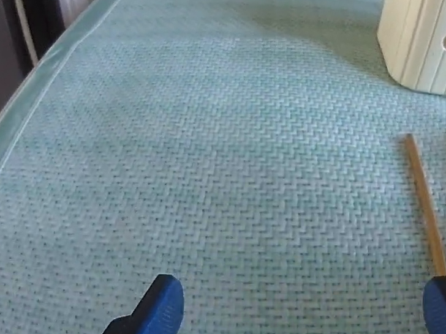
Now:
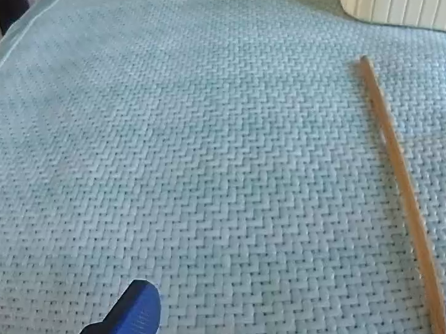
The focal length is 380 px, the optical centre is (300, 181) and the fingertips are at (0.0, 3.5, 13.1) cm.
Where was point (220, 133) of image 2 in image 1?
[276, 208]
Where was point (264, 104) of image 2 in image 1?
[317, 181]
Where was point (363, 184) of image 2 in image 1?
[405, 270]
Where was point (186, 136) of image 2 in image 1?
[243, 208]
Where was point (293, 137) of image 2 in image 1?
[345, 219]
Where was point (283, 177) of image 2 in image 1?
[335, 260]
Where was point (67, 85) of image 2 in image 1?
[117, 133]
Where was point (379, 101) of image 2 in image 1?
[422, 183]
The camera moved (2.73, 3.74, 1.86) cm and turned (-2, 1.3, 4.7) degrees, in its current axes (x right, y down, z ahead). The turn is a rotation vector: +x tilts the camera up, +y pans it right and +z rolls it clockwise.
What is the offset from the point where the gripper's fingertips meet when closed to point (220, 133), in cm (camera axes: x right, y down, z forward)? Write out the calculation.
Match in image 1: (276, 208)
Lens distortion: small
Without the rotation = (276, 208) rotated by (2, -1.3, -4.7) degrees = (269, 197)
Shift in y = 197 − 133 = 64 px
Pixels from centre = 197 − 181 = 16 px
Depth = (focal length × move down − pixels from centre × move ahead) ÷ shift = (380 × 3.74 − 16 × 1.86) ÷ 64 = (1421.2 − 29.76) ÷ 64 = 1391.44 ÷ 64 = 21.7 cm
Right of the camera = (x − centre x) × depth ÷ focal length = (220 − 300) × 21.7 ÷ 380 = -4.6 cm
Down from the camera = (y − centre y) × depth ÷ focal length = (133 − 181) × 21.7 ÷ 380 = -2.7 cm
Offset = (right, down, depth) − fingertips = (-4.6, -2.7, 21.7) − (0.0, 3.5, 13.1) = (-4.6, -6.2, 8.6) cm
Would the fingertips close on that exact spot? no
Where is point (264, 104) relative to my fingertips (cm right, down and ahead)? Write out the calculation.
Match in image 1: (317, 181)
Lens distortion: small
Without the rotation = (317, 181) rotated by (2, -1.3, -4.7) degrees = (308, 167)
Shift in y = 167 − 104 = 63 px
Pixels from centre = 167 − 181 = -14 px
Depth = (focal length × move down − pixels from centre × move ahead) ÷ shift = (380 × 3.74 − (-14) × 1.86) ÷ 63 = (1421.2 − (-26.04)) ÷ 63 = 1447.24 ÷ 63 = 23.0 cm
Right of the camera = (x − centre x) × depth ÷ focal length = (264 − 300) × 23.0 ÷ 380 = -2.2 cm
Down from the camera = (y − centre y) × depth ÷ focal length = (104 − 181) × 23.0 ÷ 380 = -4.7 cm
Offset = (right, down, depth) − fingertips = (-2.2, -4.7, 23.0) − (0.0, 3.5, 13.1) = (-2.2, -8.2, 9.9) cm
Would the fingertips close on that exact spot? no
